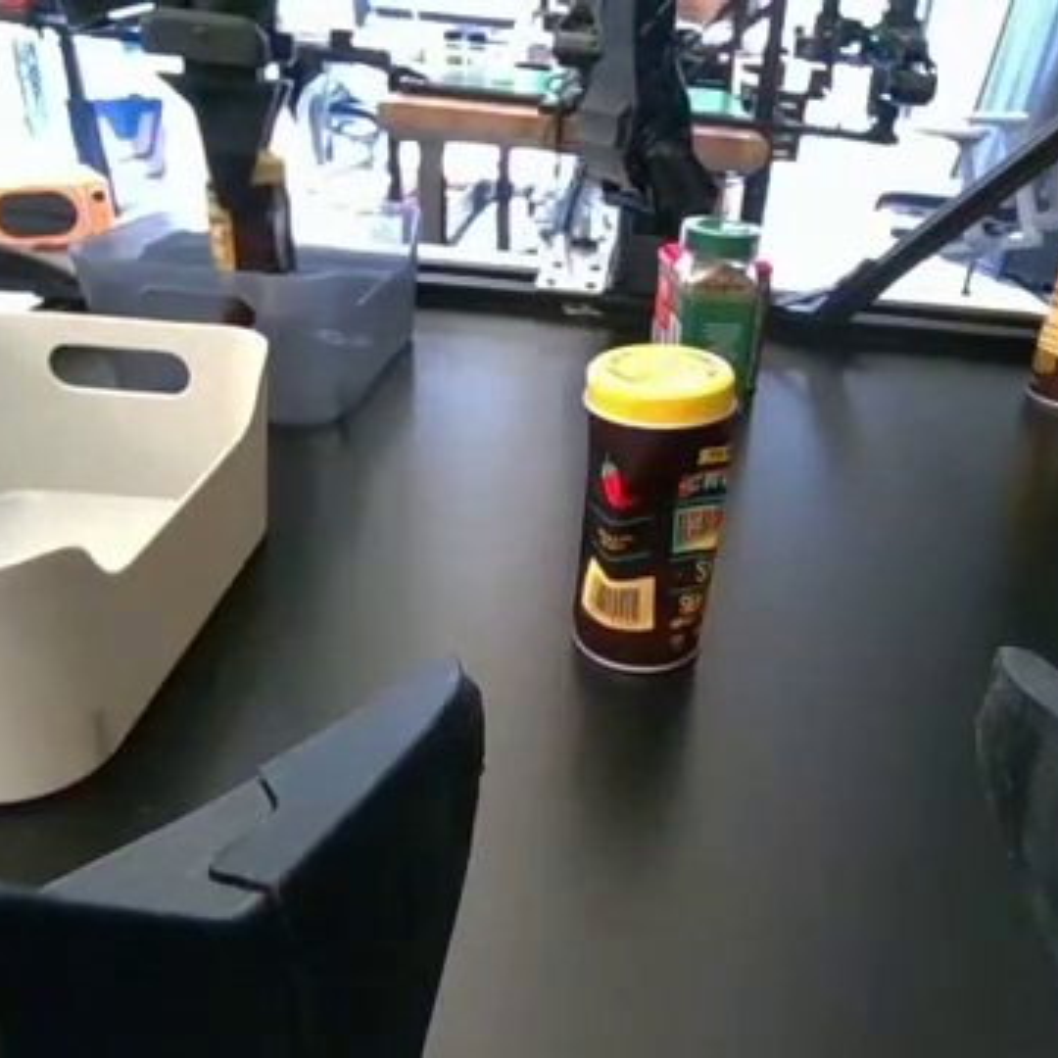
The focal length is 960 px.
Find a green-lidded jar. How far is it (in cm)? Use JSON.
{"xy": [721, 292], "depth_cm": 54.5}
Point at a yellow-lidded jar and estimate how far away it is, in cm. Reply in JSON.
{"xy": [662, 386], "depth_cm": 31.3}
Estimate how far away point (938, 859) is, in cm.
31.1
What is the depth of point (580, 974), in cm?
26.2
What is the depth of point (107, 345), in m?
0.390
